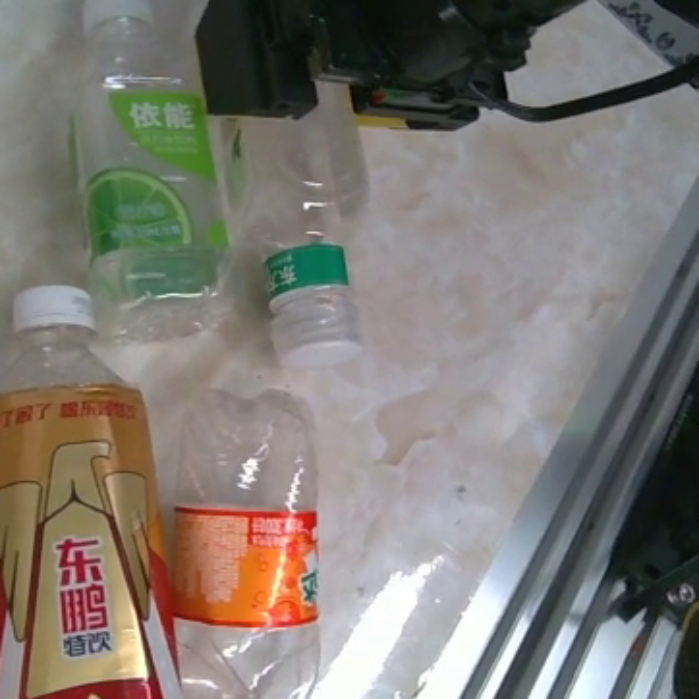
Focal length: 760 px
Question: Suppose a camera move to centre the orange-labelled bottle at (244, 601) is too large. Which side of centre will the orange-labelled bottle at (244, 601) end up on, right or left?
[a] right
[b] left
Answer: a

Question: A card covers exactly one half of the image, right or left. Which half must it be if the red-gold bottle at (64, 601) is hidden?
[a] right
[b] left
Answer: b

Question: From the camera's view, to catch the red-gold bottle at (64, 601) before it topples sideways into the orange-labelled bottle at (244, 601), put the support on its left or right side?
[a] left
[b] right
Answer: b

